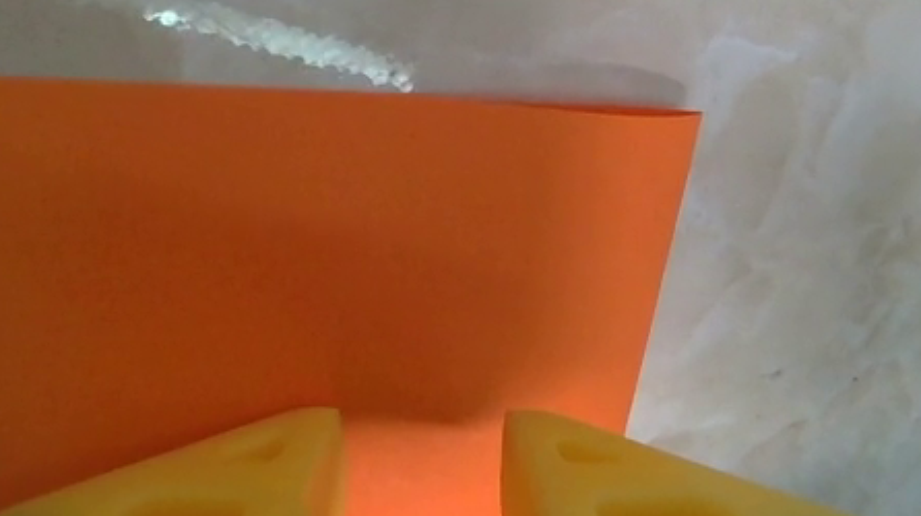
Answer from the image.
What move do the gripper fingers need, in their own frame, to reach the paper at (x=286, y=246)? (Unit: inches) Number only. Use signs: + is right and down and forward.
Answer: [-0.5, -1.1, 0.0]
